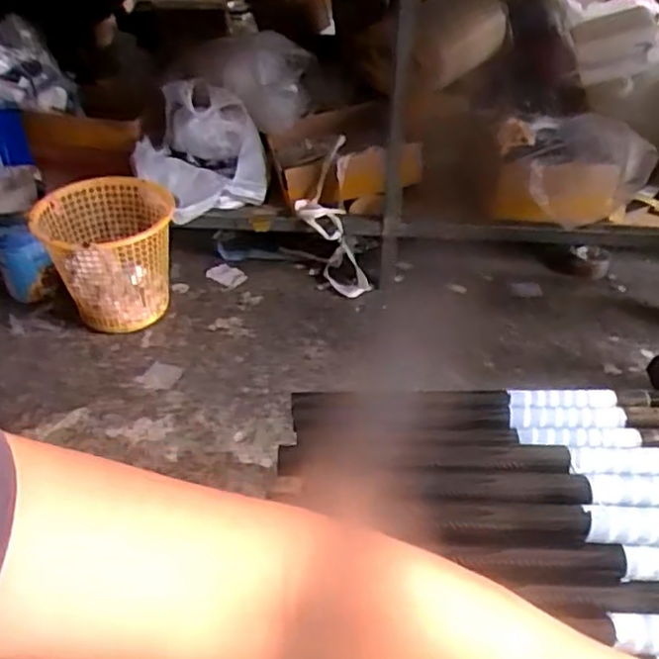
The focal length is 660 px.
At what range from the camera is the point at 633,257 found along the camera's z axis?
5.464 ft

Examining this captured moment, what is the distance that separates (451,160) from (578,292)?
1.467 ft

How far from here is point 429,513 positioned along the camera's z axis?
1.350 feet

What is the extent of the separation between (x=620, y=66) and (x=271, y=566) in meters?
1.75

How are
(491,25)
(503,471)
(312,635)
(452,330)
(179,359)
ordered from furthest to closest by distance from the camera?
(491,25) → (452,330) → (179,359) → (503,471) → (312,635)

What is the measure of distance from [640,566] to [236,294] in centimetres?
121.6

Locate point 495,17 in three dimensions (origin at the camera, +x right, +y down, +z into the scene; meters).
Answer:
(0.434, -0.817, 1.726)

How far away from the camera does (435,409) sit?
0.57 m

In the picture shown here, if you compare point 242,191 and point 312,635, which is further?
point 242,191

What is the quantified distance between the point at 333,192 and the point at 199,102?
1.239 feet

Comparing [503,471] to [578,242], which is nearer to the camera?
[503,471]

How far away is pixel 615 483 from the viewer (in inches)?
17.14

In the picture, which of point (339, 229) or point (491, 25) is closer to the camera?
point (339, 229)

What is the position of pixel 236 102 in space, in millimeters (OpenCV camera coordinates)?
(-214, -525, 1526)

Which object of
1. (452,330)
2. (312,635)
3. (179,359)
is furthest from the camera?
(452,330)

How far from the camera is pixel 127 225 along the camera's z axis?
1.45m

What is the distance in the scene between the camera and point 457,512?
16.38 inches

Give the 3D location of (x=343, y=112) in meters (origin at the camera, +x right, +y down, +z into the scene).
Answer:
(0.036, -0.543, 1.650)

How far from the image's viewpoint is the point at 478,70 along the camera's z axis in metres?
1.96

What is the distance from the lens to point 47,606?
22.4 cm

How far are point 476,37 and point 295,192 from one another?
71.8 centimetres

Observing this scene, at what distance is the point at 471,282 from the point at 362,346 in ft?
1.22

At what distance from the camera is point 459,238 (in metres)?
1.51
